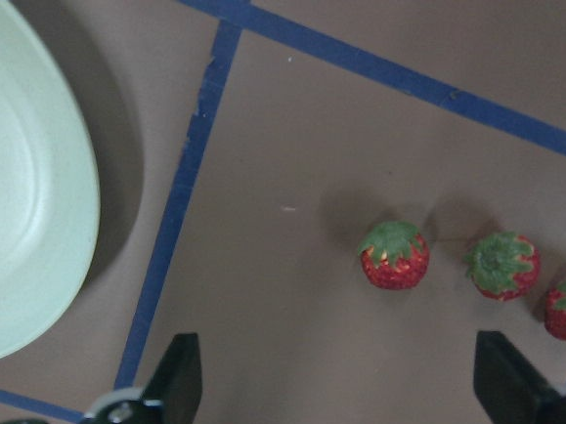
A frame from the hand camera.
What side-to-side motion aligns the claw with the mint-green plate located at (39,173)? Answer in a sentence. The left-right offset of the mint-green plate located at (39,173) with respect to the end effector is 12.9 centimeters left.
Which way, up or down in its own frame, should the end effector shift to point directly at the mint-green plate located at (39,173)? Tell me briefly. Shift up.
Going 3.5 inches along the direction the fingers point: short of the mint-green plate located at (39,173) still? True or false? False.
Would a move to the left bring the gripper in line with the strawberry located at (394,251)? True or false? False.
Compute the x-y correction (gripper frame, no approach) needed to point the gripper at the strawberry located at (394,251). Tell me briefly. You'd move 2.7 centimeters right and 2.1 centimeters up.
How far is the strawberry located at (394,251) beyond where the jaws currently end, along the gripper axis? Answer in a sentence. For the fingertips to be even with the strawberry located at (394,251), the arm must advance 4.7 centimeters.
